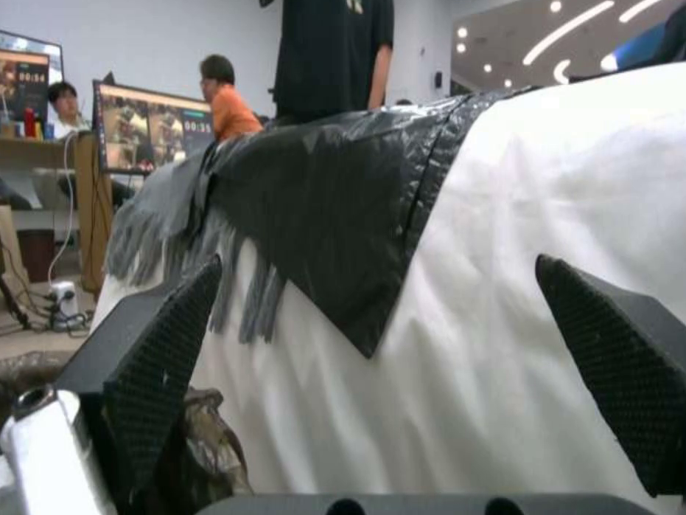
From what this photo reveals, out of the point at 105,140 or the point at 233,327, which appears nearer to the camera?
the point at 233,327

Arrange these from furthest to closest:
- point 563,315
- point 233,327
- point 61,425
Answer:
point 233,327
point 563,315
point 61,425

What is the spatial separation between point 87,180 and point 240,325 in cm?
176.9

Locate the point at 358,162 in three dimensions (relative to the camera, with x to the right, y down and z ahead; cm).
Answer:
(1.2, -5.7, 29.1)

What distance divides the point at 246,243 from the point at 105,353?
12.88 inches

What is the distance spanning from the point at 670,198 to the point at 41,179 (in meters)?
2.573

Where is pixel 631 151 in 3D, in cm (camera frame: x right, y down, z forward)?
(15.5, -4.3, 19.0)

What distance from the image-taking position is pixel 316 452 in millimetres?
300

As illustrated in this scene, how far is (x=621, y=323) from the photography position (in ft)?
0.271

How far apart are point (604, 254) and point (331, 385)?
0.198 m

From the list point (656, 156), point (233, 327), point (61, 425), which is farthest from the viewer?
point (233, 327)

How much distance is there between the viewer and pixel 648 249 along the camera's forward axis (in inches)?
6.91

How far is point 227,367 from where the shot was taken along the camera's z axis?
395mm

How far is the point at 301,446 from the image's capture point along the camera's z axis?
31.3cm

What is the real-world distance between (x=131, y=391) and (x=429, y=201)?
8.59 inches

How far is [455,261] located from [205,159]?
1.210ft

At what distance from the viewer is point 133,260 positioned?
0.562 meters

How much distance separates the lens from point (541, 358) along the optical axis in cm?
19.9

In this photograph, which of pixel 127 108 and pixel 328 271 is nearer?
pixel 328 271

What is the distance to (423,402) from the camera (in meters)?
0.240

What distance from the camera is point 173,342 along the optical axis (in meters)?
0.090

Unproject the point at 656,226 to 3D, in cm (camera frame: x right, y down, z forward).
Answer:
(15.5, -1.1, 17.5)

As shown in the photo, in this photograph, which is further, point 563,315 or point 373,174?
point 373,174
